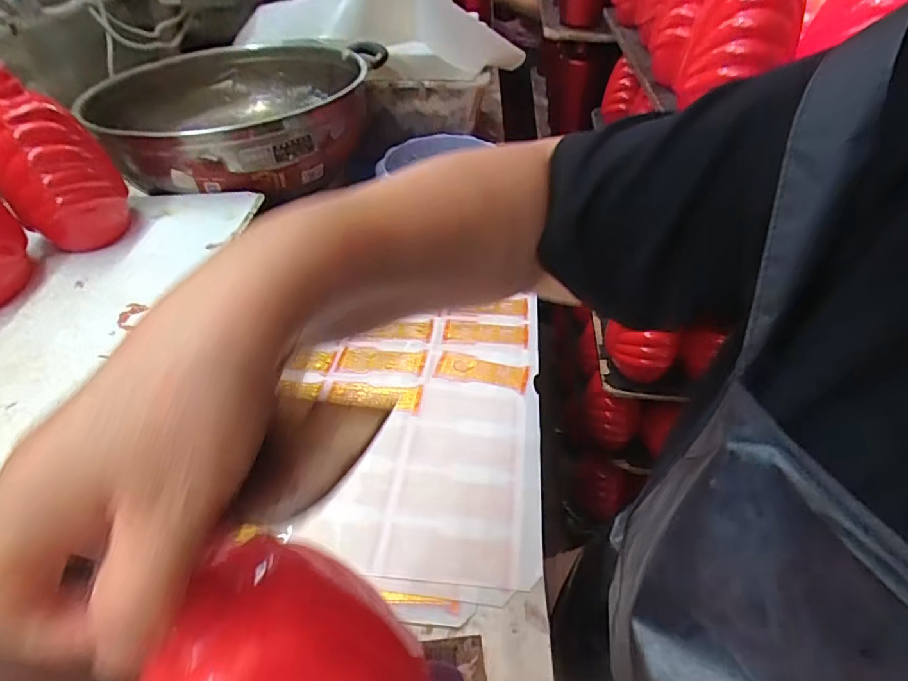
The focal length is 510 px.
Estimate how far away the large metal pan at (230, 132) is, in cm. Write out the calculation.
Edges: (72, 113), (366, 85)
Actual size: about 38.1 cm
Size in pixels = sqrt((366 - 72)^2 + (113 - 85)^2) = 295 px
Distance from the camera = focal length * actual size / size in pixels = 510 * 38.1 / 295 = 65.9 cm
